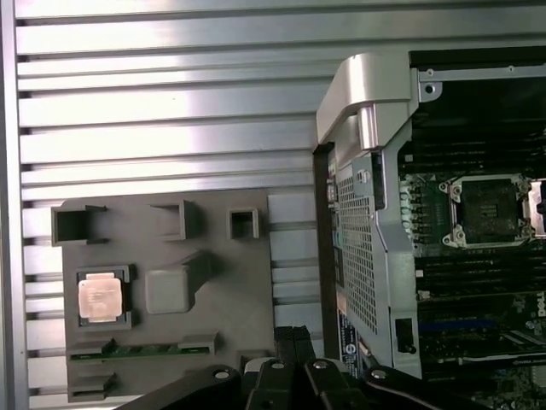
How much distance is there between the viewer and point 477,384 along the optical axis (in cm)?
34.4

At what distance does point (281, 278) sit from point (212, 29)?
0.283m

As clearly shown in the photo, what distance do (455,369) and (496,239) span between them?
0.481 feet

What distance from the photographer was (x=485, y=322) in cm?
34.2

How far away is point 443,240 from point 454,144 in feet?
0.328

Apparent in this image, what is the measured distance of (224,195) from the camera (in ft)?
1.185

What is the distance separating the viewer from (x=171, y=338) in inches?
13.91

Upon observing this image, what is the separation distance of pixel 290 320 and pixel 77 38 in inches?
15.20

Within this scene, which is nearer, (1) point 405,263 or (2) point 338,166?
(1) point 405,263

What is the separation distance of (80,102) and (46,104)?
0.037 meters

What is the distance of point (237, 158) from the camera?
368mm

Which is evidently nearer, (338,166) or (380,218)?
(380,218)

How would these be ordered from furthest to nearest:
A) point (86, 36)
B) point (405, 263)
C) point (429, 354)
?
point (86, 36) → point (429, 354) → point (405, 263)

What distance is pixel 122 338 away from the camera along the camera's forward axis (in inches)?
13.87

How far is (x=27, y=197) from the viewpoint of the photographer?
0.362 meters

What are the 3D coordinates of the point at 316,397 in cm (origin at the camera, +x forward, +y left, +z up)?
(9.5, -1.3, -5.4)

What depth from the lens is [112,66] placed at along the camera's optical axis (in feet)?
1.206

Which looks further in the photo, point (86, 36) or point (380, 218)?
point (86, 36)

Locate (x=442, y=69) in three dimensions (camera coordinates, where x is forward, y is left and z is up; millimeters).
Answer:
(201, -102, 83)

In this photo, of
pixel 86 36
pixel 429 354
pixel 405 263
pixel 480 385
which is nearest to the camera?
pixel 405 263

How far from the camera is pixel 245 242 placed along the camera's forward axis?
0.359m

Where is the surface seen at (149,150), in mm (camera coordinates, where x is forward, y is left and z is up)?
(366, 132, 62)

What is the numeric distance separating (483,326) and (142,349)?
34.3 cm
